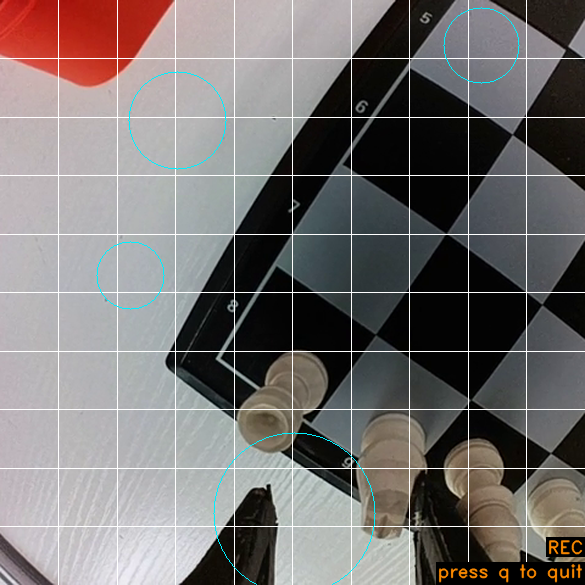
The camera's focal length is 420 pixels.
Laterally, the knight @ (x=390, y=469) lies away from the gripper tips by 1 centimetre right.
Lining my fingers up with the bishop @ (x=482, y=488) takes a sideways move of 3 centimetres right.
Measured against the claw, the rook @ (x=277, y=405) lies left.
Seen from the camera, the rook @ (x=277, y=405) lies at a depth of 8 centimetres.
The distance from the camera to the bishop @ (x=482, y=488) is 9 centimetres.
